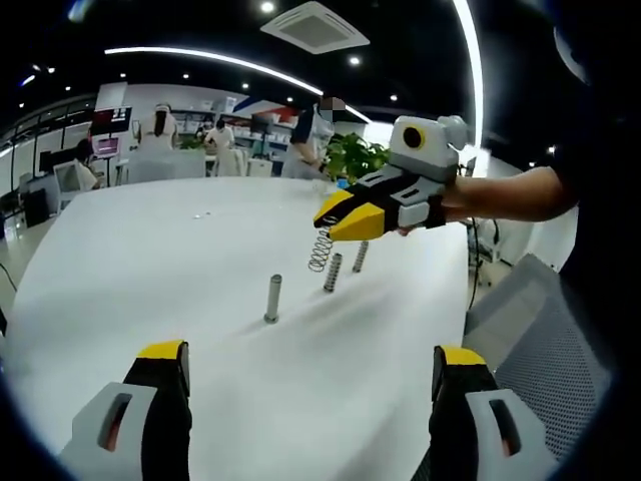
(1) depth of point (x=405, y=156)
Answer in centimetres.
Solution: 20.6 cm
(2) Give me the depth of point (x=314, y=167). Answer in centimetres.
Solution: 150.3 cm
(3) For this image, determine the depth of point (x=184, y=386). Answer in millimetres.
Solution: 64 mm
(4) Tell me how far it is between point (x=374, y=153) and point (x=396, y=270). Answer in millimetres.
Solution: 613 mm
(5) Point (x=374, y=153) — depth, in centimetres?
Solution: 82.2 cm
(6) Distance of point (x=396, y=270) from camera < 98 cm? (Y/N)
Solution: Y
